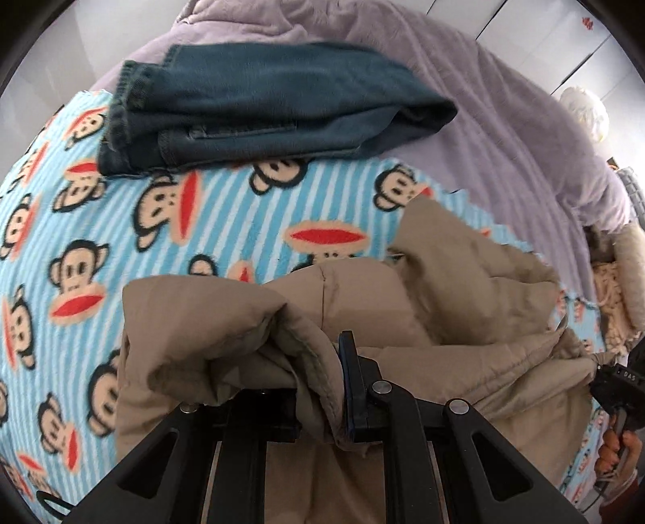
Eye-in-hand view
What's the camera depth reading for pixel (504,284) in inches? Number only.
7.3
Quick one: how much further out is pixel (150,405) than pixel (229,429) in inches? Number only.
1.3
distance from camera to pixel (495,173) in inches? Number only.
13.9
